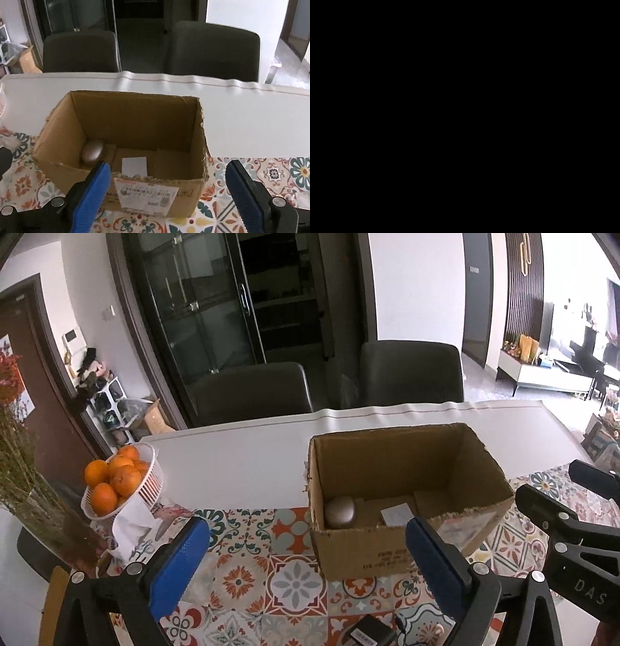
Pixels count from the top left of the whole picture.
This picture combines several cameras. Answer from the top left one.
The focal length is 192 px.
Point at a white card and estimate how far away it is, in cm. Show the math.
Location: (134, 166)
Opposite edges: (121, 168), (147, 166)
Size in pixels = √((147 − 121)² + (168 − 166)²) = 26 px
True size ≈ 5.0 cm
Distance = focal length × true size ÷ size in pixels = 192 × 5.0 ÷ 26 = 36.9 cm
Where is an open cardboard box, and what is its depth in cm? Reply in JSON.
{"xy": [153, 197], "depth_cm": 23.2}
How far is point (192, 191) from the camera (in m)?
0.210
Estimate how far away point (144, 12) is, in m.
2.906
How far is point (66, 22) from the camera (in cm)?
142.0
